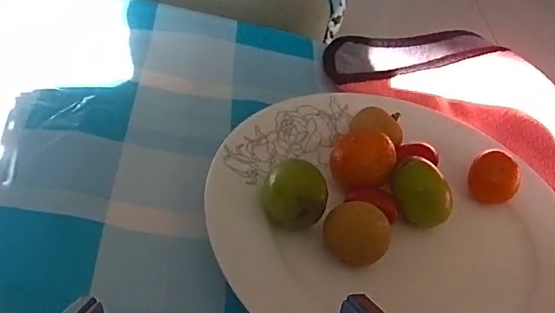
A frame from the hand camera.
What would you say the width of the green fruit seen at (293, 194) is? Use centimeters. Roughly 2.9 cm.
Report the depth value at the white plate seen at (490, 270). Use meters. Roughly 0.272 m.
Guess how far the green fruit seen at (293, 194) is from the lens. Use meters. Roughly 0.265 m.
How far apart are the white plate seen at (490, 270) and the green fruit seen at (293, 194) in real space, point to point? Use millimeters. Roughly 107 mm.
